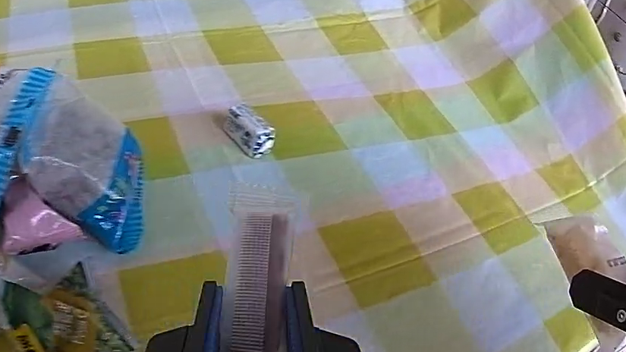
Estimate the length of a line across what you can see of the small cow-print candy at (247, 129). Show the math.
Physical size ≈ 3.8 cm
Edge pixels: (227, 109), (269, 151)
Apparent size = sqrt((269 - 227)^2 + (151 - 109)^2) = 59 px
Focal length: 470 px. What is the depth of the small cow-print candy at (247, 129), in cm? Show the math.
Depth = focal length * physical size / apparent size = 470 * 3.8 / 59 = 30.3 cm
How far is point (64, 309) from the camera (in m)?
0.171
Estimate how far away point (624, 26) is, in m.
1.044
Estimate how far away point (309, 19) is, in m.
0.432
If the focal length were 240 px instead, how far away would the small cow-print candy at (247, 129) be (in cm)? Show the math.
Depth = focal length * physical size / apparent size = 240 * 3.8 / 59 = 15.5 cm
